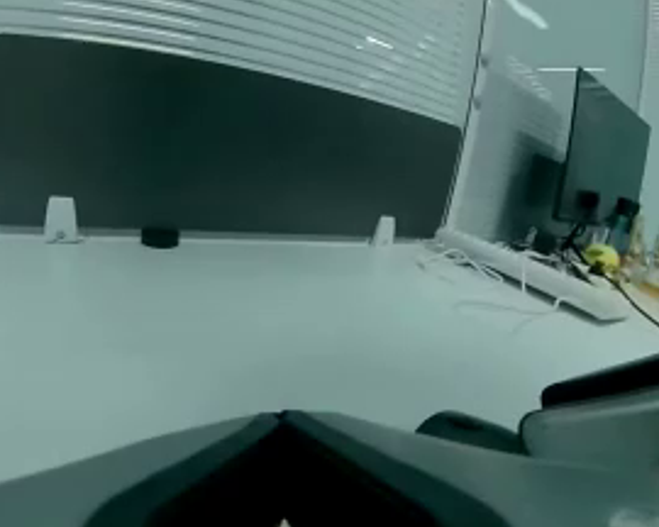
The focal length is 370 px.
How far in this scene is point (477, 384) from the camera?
314 mm

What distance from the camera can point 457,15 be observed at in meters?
0.650

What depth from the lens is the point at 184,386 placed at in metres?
0.233

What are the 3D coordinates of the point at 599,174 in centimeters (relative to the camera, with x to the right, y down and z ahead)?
(73.6, -22.5, 89.3)

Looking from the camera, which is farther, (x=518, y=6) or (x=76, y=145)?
(x=518, y=6)

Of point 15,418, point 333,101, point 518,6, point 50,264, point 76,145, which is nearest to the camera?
point 15,418

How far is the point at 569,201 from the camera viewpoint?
852 mm

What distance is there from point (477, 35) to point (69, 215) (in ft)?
2.750

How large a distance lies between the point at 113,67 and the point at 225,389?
39.0 cm

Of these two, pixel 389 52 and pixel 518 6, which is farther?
pixel 518 6

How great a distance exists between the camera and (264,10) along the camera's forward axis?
0.454m

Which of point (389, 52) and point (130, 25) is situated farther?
point (389, 52)

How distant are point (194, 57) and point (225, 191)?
19.3cm

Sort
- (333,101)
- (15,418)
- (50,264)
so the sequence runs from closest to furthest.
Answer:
(15,418)
(50,264)
(333,101)

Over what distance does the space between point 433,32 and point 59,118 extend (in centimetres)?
65.6

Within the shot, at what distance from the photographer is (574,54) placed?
3.109 feet

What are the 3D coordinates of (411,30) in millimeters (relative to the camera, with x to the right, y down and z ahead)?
(161, -420, 602)

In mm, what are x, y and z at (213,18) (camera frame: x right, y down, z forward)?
(-149, -336, 422)

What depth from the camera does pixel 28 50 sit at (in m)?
0.293

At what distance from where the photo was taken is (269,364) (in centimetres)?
28.1

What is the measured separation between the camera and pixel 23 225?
0.366m

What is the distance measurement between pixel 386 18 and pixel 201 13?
0.327 meters

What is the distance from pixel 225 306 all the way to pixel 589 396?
0.987 ft
